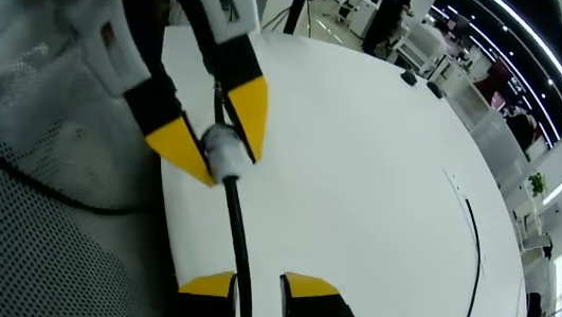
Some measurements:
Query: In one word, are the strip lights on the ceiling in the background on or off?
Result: On
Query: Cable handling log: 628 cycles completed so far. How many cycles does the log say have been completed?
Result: 628 cycles
Query: How wide does the thing @ column 222, row 152 measure? Measure in inches.
Result: 0.8
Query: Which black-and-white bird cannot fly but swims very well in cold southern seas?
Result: The penguin
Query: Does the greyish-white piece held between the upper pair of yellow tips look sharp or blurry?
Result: It looks blurry.
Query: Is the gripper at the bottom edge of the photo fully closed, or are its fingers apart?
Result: It is partly open, with its fingers apart.
